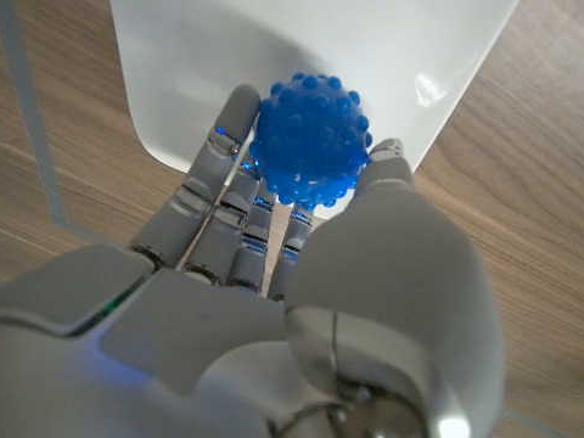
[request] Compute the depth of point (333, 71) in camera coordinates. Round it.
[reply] 6 in
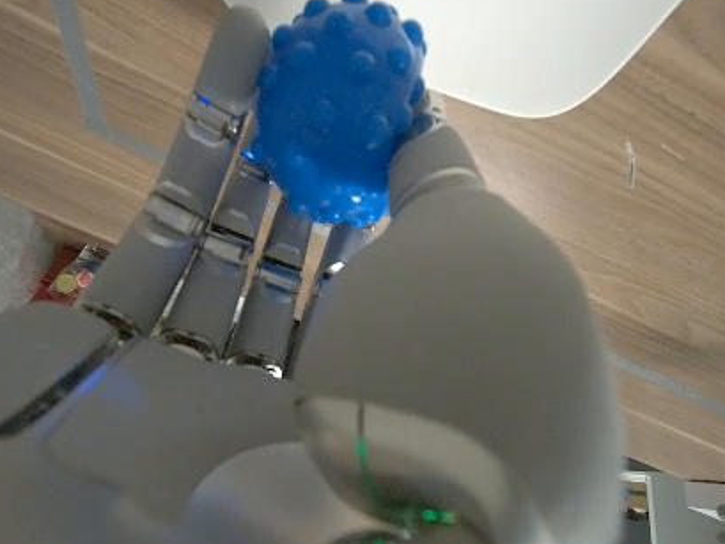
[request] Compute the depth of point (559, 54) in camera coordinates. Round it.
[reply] 8 in
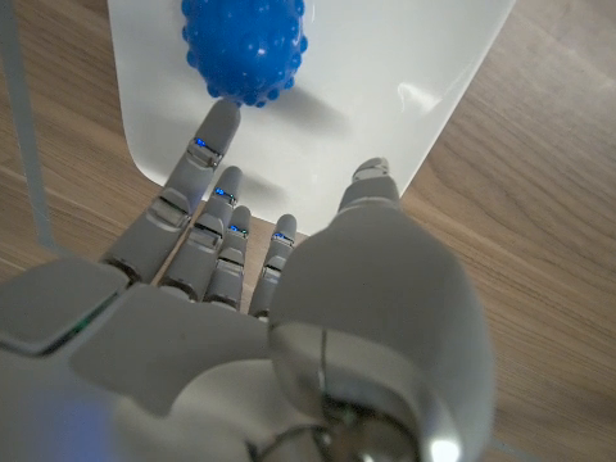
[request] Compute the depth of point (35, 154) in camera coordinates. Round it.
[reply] 9 in
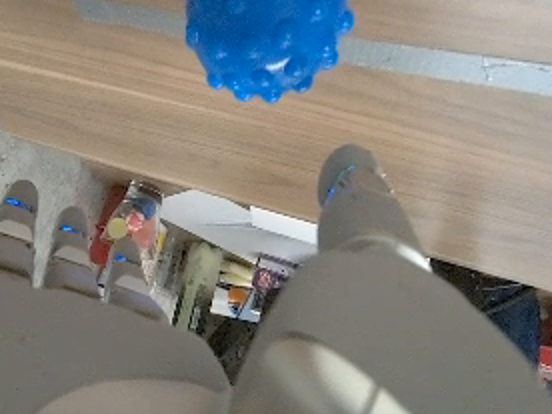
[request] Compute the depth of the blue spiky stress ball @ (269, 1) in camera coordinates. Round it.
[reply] 6 in
